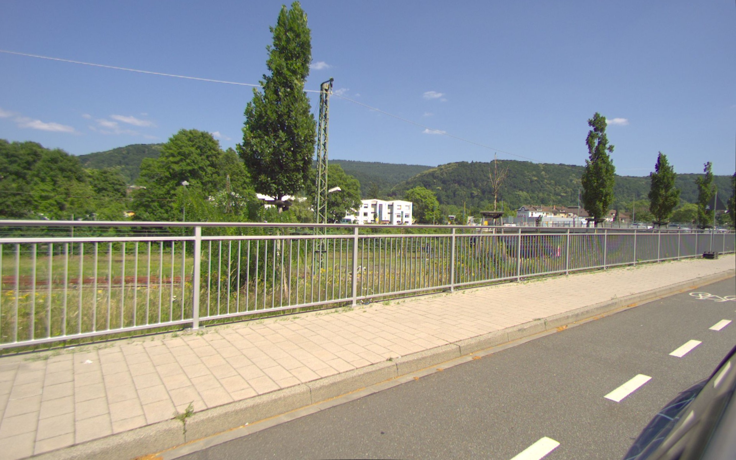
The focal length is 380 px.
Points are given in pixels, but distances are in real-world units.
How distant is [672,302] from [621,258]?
18.9ft

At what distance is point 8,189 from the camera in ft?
210

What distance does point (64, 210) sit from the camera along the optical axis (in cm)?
7001

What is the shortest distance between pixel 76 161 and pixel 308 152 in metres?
86.1

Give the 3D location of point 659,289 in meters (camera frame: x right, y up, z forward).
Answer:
(6.80, -1.41, 8.73)

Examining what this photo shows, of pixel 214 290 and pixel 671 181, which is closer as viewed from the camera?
pixel 214 290

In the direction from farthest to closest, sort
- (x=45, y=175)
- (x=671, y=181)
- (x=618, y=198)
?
1. (x=45, y=175)
2. (x=671, y=181)
3. (x=618, y=198)

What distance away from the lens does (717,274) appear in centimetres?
1167

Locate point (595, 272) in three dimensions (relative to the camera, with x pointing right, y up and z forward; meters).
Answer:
(6.75, -1.32, 11.05)

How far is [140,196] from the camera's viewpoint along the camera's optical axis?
7567 centimetres

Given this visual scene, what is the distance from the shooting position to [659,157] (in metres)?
19.9

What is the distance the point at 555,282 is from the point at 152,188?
80.7 metres

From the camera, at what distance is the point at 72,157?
73257 mm

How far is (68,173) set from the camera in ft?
232

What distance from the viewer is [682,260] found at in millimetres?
15474

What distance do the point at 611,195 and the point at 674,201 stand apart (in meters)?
6.96

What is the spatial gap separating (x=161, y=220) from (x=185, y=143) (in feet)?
273

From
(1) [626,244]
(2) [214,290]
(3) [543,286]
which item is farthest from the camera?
(1) [626,244]

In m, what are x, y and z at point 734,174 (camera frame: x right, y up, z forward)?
(27.21, 3.60, 27.91)

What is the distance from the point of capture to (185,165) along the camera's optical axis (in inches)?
2983

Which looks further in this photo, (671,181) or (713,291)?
(671,181)

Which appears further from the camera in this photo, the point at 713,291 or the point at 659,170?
the point at 659,170

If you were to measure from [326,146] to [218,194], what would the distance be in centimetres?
1565
